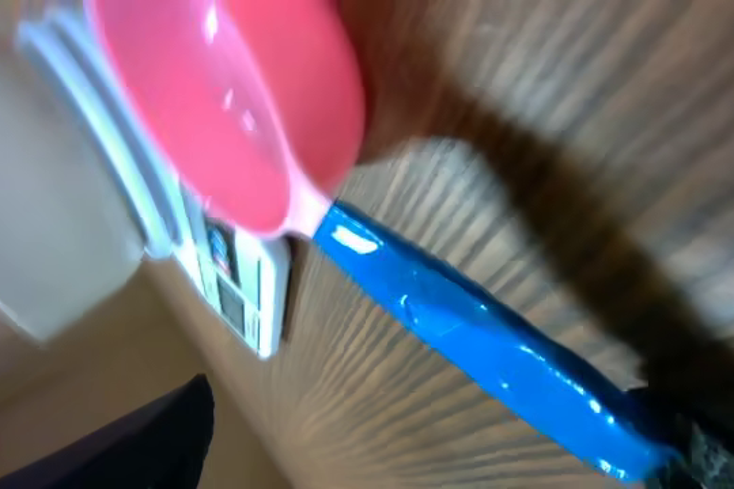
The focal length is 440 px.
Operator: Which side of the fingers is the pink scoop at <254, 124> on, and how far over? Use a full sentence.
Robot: The TCP must translate sideways to align with the pink scoop at <254, 124>, by 48mm to the left.
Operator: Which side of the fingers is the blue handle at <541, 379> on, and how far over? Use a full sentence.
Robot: The TCP must translate sideways to align with the blue handle at <541, 379>, by 22mm to the right.
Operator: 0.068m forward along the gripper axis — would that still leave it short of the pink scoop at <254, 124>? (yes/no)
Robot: No
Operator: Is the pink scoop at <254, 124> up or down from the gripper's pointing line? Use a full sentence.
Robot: For pointing at the pink scoop at <254, 124>, the required vertical shift in the gripper's frame is up.
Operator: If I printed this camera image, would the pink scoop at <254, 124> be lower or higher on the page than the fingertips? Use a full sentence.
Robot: The pink scoop at <254, 124> is higher in the camera image.
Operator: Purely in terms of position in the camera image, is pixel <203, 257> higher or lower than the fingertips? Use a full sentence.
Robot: Pixel <203, 257> is higher in the camera image.
